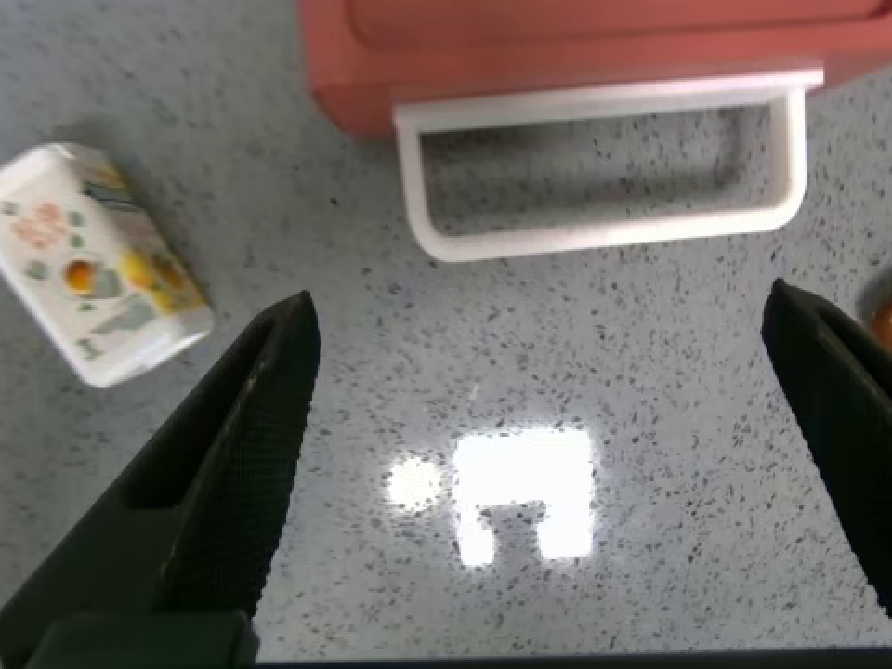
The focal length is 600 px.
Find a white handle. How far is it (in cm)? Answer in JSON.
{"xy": [773, 90], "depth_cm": 21.0}
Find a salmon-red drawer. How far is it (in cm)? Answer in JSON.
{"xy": [393, 49], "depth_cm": 17.2}
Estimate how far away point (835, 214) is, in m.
0.27
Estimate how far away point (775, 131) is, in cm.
22.4
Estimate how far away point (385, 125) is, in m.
0.22
